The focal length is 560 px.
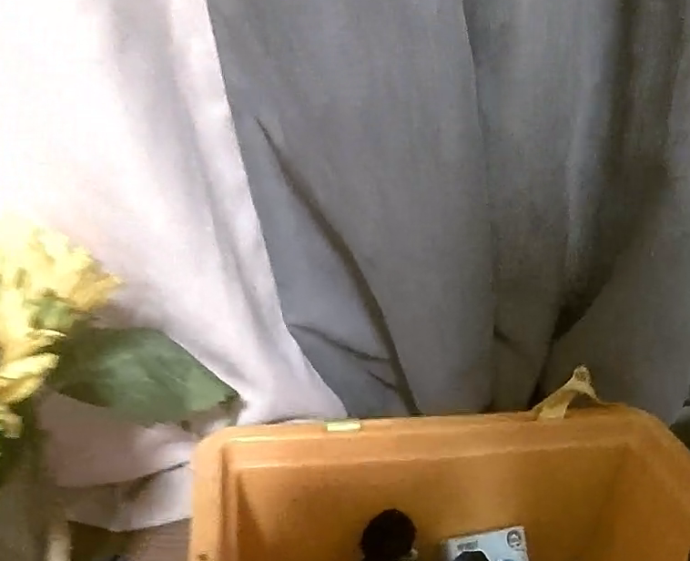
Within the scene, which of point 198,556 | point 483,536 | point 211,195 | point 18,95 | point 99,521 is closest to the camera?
point 198,556

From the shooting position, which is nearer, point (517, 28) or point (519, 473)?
point (517, 28)

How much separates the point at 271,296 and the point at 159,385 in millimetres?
128

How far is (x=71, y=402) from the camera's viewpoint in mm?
341

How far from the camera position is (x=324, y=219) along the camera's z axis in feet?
1.197

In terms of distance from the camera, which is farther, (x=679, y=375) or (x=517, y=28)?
(x=679, y=375)

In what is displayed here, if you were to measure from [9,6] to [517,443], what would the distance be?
385mm

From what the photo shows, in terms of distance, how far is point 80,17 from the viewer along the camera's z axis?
0.820 feet

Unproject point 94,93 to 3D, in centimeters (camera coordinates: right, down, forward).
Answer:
(-12.8, -10.7, 26.8)

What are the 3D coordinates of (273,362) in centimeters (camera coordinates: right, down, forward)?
(-4.9, 5.6, 38.0)

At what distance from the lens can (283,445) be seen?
28.5 centimetres

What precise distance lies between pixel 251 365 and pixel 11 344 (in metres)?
0.183

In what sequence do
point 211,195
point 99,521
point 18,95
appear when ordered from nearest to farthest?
1. point 18,95
2. point 211,195
3. point 99,521

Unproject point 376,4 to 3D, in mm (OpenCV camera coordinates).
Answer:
(19, -145, 266)

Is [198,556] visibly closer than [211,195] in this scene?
Yes

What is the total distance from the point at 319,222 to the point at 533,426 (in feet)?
0.614

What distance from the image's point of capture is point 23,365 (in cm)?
19.1

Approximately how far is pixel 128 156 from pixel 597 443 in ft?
1.065

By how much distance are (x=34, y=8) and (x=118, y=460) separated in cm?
31.6

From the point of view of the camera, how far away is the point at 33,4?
0.805ft

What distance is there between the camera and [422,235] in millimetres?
322

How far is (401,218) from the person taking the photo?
0.320 metres

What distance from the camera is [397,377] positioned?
404 millimetres
